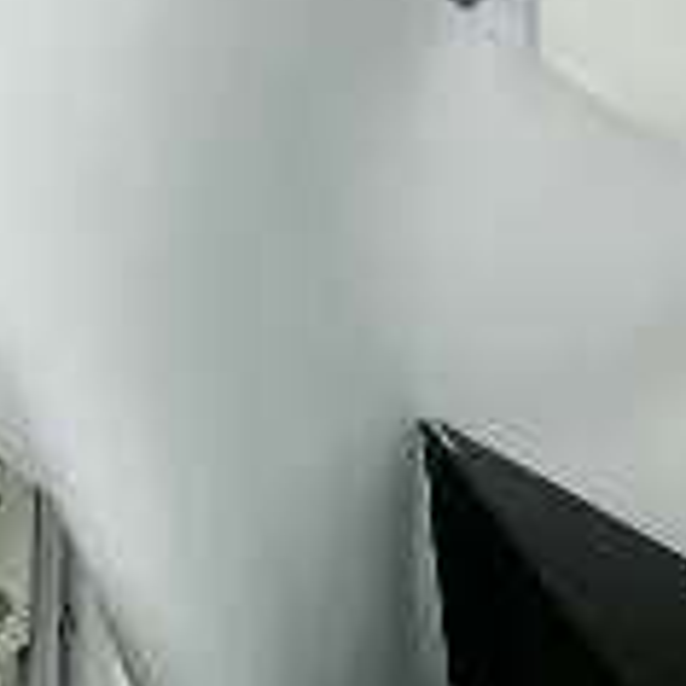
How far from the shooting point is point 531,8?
397mm

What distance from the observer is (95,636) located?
1.466ft

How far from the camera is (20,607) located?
0.46 meters

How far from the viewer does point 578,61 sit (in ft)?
1.27

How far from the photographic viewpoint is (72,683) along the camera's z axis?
1.441ft

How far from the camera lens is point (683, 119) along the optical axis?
0.37m

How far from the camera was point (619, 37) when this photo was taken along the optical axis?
38.4 centimetres

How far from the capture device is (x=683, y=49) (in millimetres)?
377
